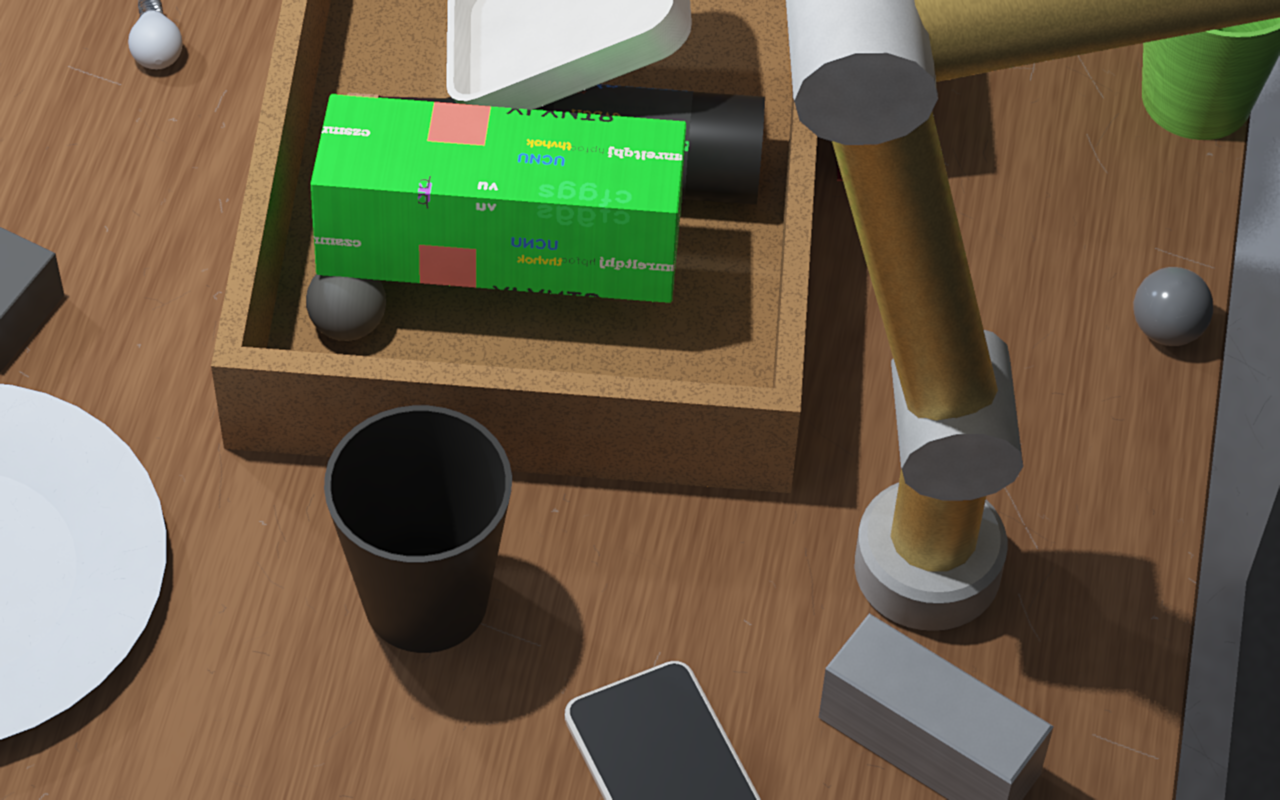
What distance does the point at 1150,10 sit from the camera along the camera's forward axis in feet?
4.213

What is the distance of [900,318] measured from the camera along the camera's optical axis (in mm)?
1390

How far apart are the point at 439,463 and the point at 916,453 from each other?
248 millimetres

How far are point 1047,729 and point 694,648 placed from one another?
0.190m

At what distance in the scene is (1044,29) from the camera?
1268 mm

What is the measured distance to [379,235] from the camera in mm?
1622

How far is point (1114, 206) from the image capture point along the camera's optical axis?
174.5cm

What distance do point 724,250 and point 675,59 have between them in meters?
0.142

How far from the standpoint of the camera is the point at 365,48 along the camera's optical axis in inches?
70.68

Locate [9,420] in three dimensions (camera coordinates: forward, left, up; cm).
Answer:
(162.8, 33.1, -1.1)

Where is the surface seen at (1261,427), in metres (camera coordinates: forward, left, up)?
(2.635, -0.528, -0.023)

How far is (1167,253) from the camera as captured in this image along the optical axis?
5.663 ft

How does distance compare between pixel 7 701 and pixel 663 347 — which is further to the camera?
pixel 663 347

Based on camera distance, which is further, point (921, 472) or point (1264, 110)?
point (1264, 110)

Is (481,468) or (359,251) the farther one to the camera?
(359,251)

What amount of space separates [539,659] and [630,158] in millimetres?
267

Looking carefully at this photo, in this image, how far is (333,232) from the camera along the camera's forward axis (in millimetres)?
1623
